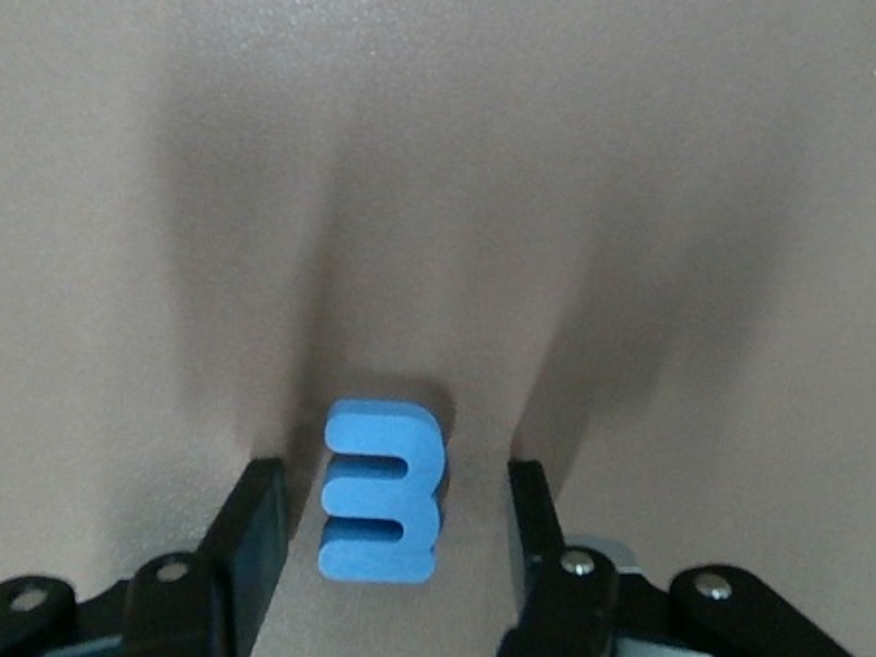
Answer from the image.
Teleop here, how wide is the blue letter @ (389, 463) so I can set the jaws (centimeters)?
approximately 2.3 cm

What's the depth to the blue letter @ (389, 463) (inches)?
approximately 6.1 in

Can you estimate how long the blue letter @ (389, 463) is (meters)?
approximately 0.038 m

